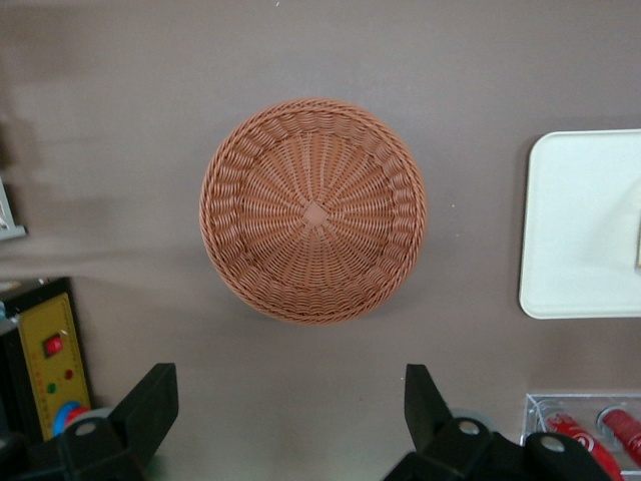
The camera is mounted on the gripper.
Is the basket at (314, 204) still farther away than 0.31 metres along the line the tool tip is pointing?
Yes

L/R offset to the basket from the tips in metres?
Right by 0.003 metres

Teleop question: on the wrist feed, do I drive up or down to aim at the basket?
Up

